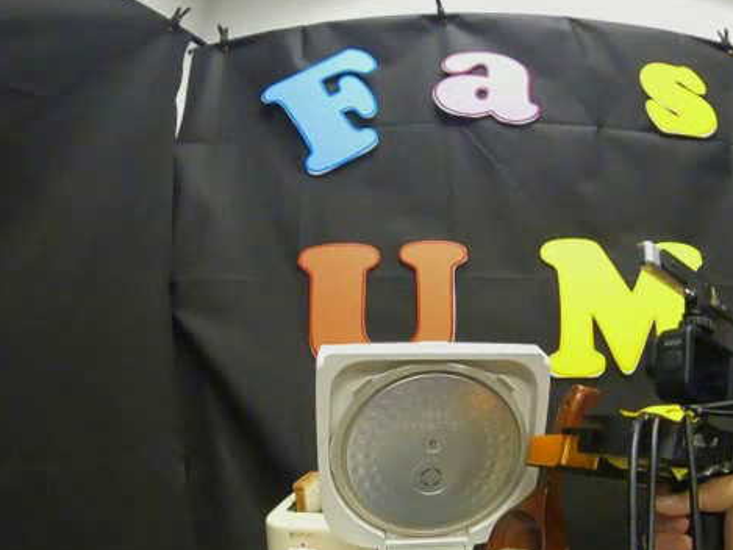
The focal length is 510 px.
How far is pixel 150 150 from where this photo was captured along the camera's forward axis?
95.0 centimetres

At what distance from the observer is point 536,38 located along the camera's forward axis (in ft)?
3.394

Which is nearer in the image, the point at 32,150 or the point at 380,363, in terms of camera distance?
the point at 380,363

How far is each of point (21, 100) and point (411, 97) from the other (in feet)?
2.526

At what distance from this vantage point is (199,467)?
33.92 inches

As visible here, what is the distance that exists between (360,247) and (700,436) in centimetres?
75.6

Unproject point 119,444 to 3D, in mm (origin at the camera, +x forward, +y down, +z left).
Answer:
(741, 314, 432)

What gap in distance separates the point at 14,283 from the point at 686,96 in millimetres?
1376

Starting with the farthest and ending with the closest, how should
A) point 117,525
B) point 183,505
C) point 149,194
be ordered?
point 149,194, point 183,505, point 117,525

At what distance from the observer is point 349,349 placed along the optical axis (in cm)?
45.1

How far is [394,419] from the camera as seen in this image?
0.454 meters

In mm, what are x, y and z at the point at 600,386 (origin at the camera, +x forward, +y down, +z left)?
(808, 206, -425)

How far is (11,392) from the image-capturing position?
1.957 ft

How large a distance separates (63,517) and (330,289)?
665 millimetres

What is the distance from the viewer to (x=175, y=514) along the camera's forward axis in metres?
0.792

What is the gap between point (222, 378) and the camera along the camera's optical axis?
0.902 metres

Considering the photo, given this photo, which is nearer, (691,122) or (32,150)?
(32,150)
